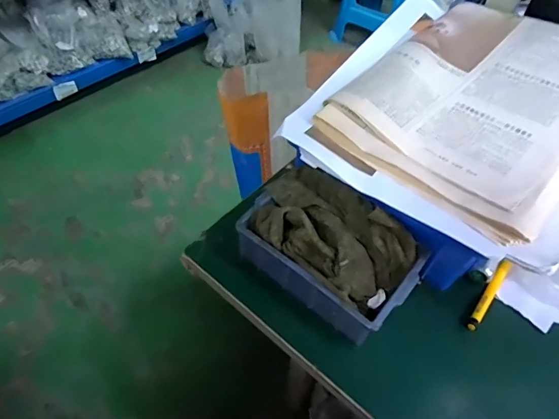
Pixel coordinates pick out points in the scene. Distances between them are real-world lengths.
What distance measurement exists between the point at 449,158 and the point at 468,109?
0.07 m

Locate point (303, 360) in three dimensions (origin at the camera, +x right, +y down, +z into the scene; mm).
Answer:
(20, 127, 335)

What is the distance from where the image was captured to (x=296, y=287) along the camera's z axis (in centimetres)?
35.3

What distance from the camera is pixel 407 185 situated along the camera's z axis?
1.076 feet

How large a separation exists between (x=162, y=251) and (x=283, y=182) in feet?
3.26

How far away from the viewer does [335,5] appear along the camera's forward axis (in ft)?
7.69

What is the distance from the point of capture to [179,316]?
1179 mm

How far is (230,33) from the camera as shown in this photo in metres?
1.80

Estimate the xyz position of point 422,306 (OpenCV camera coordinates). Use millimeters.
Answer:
(129, 88, 361)

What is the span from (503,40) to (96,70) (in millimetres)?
1568

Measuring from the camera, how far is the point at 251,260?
1.243 feet

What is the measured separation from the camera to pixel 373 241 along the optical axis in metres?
0.35

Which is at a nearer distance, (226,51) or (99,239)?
(99,239)

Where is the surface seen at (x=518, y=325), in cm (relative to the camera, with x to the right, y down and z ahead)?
(21.5, 10.5, 36.0)

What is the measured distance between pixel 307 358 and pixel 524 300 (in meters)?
0.21

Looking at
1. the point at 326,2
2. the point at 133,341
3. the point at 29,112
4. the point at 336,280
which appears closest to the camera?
the point at 336,280

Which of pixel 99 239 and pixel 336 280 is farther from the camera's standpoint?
pixel 99 239

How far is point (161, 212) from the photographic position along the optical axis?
132.3 centimetres

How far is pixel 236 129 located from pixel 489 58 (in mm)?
466

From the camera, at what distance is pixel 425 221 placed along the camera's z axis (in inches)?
12.17

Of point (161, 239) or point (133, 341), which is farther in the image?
point (161, 239)

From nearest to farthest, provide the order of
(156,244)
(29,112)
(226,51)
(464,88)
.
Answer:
(464,88) < (156,244) < (29,112) < (226,51)

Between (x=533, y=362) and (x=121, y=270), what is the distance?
44.55 inches
